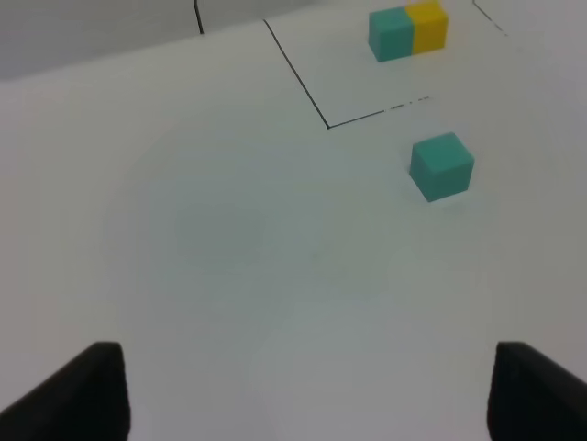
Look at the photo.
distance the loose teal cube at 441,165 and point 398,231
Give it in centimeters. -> 7 centimeters
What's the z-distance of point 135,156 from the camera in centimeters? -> 57 centimeters
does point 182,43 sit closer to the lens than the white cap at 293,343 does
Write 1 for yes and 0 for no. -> no white cap visible
